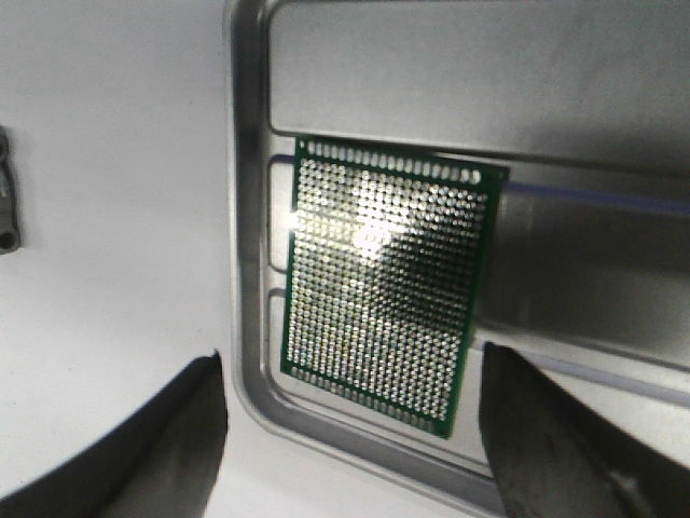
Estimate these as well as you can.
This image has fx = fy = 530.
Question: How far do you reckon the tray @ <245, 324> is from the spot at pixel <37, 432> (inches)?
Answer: approx. 6.9 inches

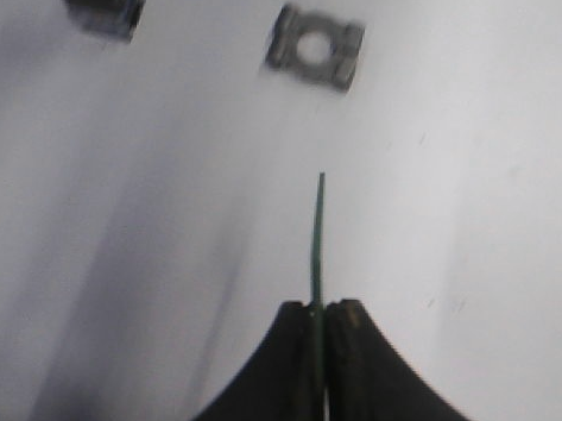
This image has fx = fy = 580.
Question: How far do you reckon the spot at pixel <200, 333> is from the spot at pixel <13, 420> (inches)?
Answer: approx. 3.9 inches

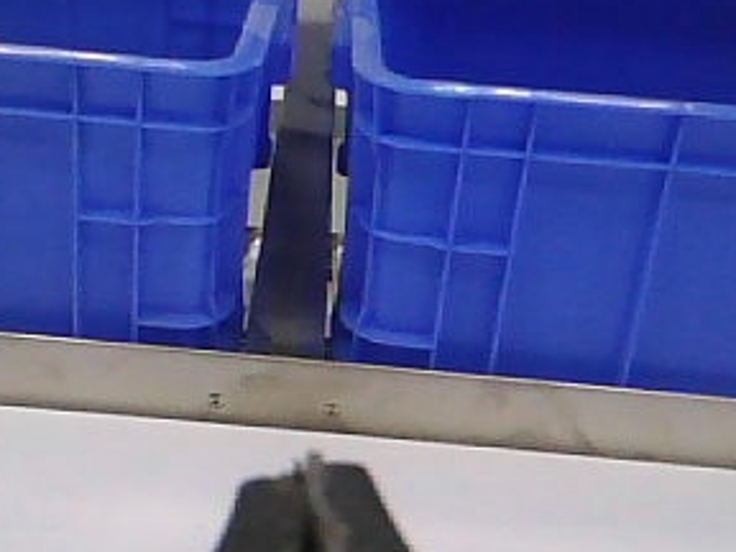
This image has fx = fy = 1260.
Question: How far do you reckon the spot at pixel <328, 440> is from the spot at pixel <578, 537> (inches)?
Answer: approx. 4.9 inches

